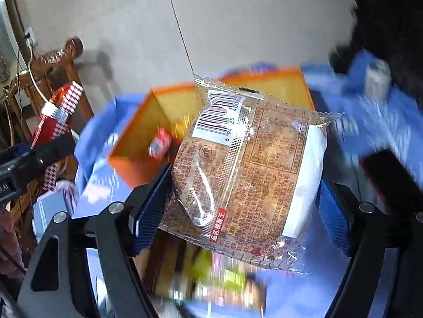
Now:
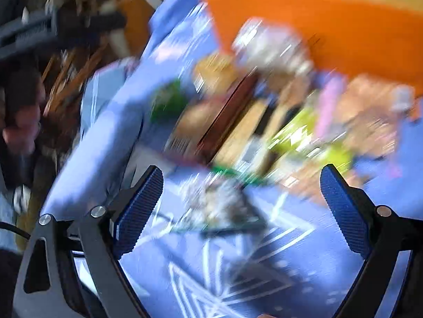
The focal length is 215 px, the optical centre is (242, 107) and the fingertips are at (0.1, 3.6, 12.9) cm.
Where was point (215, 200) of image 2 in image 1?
[165, 316]
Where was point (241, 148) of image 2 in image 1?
[170, 282]
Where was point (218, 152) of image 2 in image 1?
[156, 286]
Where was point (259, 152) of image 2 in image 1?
[182, 282]
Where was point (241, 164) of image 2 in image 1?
[174, 292]
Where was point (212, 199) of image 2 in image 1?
[164, 316]
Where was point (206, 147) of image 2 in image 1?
[147, 285]
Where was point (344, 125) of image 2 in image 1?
[236, 251]
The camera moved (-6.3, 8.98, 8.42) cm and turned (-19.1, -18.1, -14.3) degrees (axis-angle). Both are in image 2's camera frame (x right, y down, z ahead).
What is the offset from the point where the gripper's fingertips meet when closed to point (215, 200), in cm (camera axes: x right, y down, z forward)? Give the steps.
Match in image 1: (165, 316)
Lens distortion: too large to triangulate
Depth ≈ 18.8 cm
Right of the camera ≈ -2.6 cm
Down from the camera ≈ 8.7 cm
Offset = (right, down, depth) - fingertips = (-2.6, 8.7, 18.8) - (0.1, 3.6, 12.9) = (-2.7, 5.1, 5.9) cm
Would closing now pinch that exact spot? no
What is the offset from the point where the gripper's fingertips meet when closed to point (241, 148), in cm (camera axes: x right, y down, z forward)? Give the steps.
Match in image 1: (170, 282)
Lens distortion: too large to triangulate
Depth ≈ 20.8 cm
Right of the camera = (x - centre x) × depth / focal length = (241 - 242) × 20.8 / 215 = -0.1 cm
Down from the camera = (y - centre y) × depth / focal length = (148 - 107) × 20.8 / 215 = 4.0 cm
Offset = (right, down, depth) - fingertips = (-0.1, 4.0, 20.8) - (0.1, 3.6, 12.9) = (-0.2, 0.4, 7.9) cm
Would closing now pinch that exact spot? no
